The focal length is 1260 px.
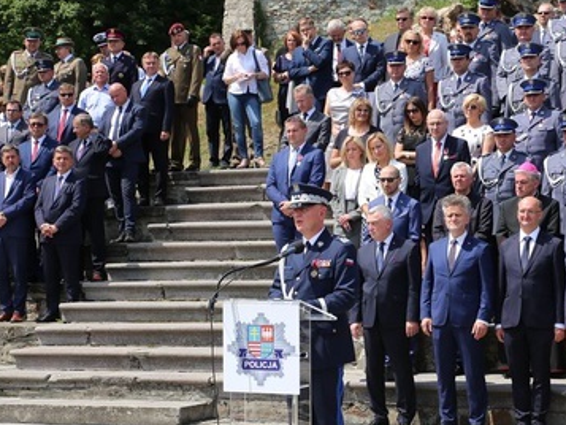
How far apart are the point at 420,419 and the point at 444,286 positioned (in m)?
1.16

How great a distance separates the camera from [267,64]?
15.0 meters

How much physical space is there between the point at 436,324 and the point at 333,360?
2.58 metres

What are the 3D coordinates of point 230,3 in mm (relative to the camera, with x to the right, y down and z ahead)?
(-1097, -4384, 26547)

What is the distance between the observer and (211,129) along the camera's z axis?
1538 centimetres

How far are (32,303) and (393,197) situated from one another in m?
4.94

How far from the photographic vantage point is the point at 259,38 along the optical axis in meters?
26.2

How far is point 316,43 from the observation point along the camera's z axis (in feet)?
48.2

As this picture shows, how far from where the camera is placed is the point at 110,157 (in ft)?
44.7

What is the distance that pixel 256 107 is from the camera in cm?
1502

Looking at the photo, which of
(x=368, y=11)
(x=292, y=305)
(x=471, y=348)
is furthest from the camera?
(x=368, y=11)

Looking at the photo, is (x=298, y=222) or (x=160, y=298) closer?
(x=298, y=222)

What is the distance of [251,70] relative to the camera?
1467 centimetres

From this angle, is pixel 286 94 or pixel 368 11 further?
pixel 368 11

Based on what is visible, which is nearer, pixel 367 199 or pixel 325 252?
pixel 325 252

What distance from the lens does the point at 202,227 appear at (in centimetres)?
1373

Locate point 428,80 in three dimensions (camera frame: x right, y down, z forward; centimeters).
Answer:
(159, -145, 1369)

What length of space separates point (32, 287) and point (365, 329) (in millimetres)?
5002

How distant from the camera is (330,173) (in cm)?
1203

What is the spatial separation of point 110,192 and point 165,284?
1.84 m

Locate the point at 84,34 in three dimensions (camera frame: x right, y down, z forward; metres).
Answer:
(-5.90, -5.32, 37.94)

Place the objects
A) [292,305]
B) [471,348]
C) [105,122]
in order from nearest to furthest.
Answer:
[292,305] → [471,348] → [105,122]

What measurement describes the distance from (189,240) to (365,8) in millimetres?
13125
